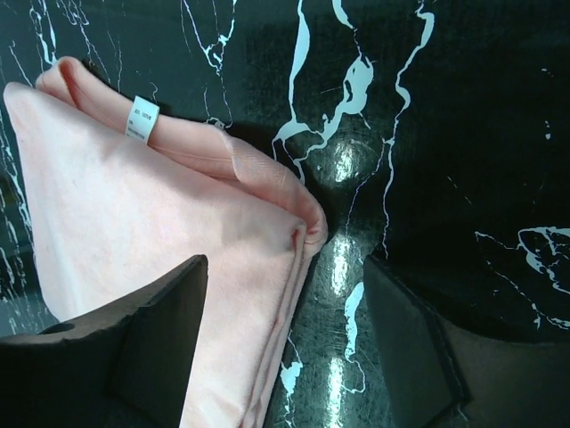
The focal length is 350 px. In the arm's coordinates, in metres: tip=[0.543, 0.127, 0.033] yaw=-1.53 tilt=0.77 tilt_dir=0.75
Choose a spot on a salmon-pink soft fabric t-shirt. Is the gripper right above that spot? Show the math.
Salmon-pink soft fabric t-shirt: pixel (121, 207)
Where the gripper would land: (290, 259)
Gap right in the image ≈ -0.108 m
Gap up in the image ≈ 0.010 m
Image right, in the arm's axes = (cos(yaw), sin(yaw)) = (cos(-1.53), sin(-1.53)) = (0.041, -0.999)
Image up, in the arm's axes = (-sin(yaw), cos(yaw)) = (0.999, 0.041)
Move = gap right · image right + gap up · image up = -0.108 · (0.041, -0.999) + 0.010 · (0.999, 0.041) = (0.006, 0.108) m
New position = tip + move = (0.543, 0.127) + (0.006, 0.108) = (0.549, 0.235) m
Distance to move = √(0.006² + 0.108²) = 0.108 m
Lined up (within 0.02 m)? 0.108 ≥ 0.02, so no
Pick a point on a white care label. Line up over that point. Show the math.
White care label: pixel (143, 115)
Where the gripper would land: (290, 259)
Gap right in the image ≈ -0.103 m
Gap up in the image ≈ 0.060 m
Image right, in the arm's axes = (cos(yaw), sin(yaw)) = (cos(-1.53), sin(-1.53)) = (0.041, -0.999)
Image up, in the arm's axes = (-sin(yaw), cos(yaw)) = (0.999, 0.041)
Move = gap right · image right + gap up · image up = -0.103 · (0.041, -0.999) + 0.060 · (0.999, 0.041) = (0.056, 0.105) m
New position = tip + move = (0.543, 0.127) + (0.056, 0.105) = (0.599, 0.232) m
Distance to move = √(0.056² + 0.105²) = 0.119 m
Already lined up (within 0.02 m)? 0.119 ≥ 0.02, so no
